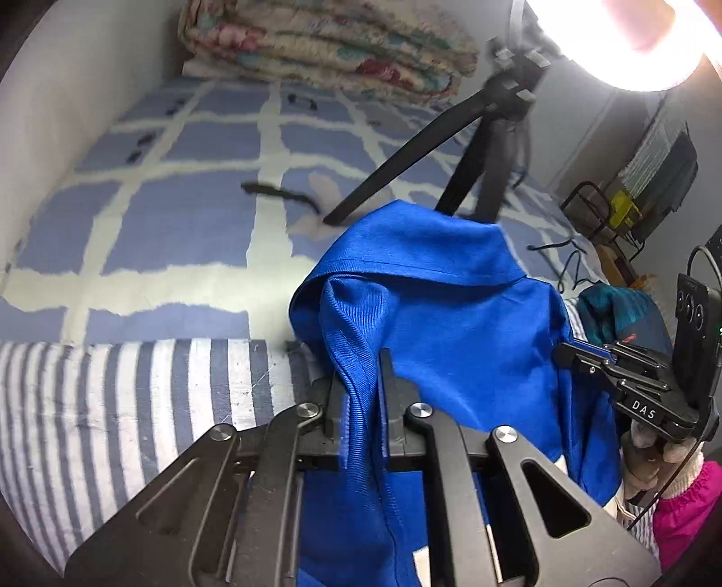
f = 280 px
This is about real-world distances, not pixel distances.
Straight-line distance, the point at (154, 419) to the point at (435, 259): 0.180 metres.
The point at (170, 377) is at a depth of 0.124 metres.
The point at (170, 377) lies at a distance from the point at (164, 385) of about 0.006 metres.
